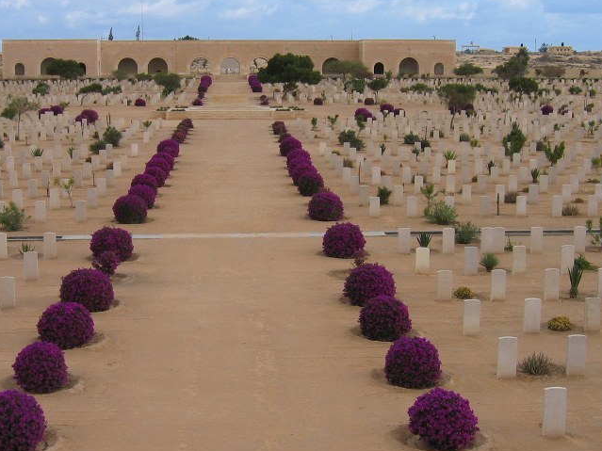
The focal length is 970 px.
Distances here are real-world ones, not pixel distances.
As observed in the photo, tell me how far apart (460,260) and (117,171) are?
13.0 meters

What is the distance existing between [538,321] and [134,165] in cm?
1883

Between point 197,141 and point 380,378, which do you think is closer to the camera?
point 380,378

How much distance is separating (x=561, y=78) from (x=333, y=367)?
6836cm

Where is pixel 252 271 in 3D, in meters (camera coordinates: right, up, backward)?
(-0.73, -0.70, -14.69)

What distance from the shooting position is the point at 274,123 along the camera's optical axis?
38.6m

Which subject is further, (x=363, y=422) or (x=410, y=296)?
(x=410, y=296)

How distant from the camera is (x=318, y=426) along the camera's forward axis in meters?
8.47

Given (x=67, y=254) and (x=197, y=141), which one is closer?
(x=67, y=254)

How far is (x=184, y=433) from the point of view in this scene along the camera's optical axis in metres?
8.19

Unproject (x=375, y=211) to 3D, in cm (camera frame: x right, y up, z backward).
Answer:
(153, 29, -2010)

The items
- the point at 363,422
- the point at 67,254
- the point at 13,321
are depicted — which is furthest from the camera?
the point at 67,254

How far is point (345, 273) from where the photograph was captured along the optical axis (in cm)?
1458

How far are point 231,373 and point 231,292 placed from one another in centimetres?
356

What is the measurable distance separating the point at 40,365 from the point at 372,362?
11.4 ft

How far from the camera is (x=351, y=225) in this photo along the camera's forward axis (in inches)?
620

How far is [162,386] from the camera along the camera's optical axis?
9430 mm

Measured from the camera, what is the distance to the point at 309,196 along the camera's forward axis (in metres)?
22.5

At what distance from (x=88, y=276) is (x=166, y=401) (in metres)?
3.58

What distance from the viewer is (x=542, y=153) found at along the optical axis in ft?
101

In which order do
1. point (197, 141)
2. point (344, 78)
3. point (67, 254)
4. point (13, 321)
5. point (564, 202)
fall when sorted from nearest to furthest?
point (13, 321) → point (67, 254) → point (564, 202) → point (197, 141) → point (344, 78)

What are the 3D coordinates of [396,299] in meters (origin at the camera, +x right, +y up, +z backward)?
(1.12, -0.88, -11.53)

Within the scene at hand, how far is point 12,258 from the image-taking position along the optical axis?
15.7 meters
